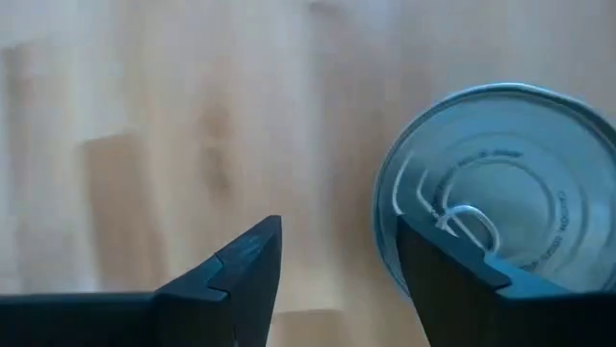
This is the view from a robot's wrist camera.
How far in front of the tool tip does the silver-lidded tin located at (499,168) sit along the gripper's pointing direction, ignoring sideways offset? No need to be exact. 27 mm
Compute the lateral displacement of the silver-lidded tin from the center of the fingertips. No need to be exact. 67 mm right
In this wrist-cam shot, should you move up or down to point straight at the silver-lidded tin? up
